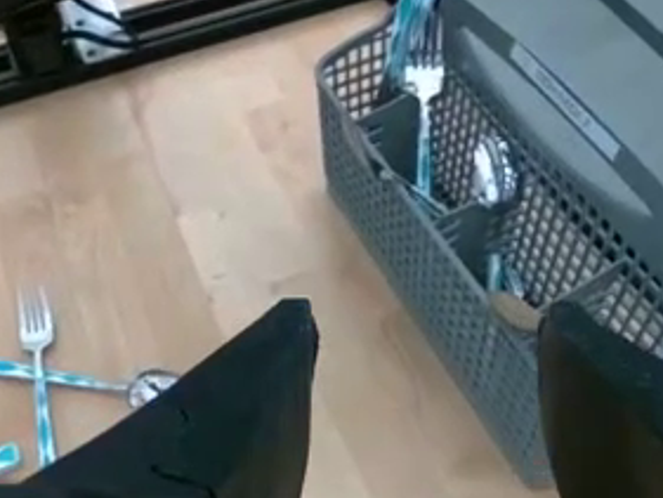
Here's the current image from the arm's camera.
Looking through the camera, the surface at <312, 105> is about 739 mm away.
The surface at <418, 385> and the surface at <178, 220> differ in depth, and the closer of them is the surface at <418, 385>.
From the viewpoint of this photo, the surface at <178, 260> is 629 mm away.
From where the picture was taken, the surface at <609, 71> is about 2009 mm away.
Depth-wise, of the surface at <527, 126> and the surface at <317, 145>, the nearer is the surface at <527, 126>.
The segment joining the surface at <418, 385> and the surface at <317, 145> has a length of 257 mm.
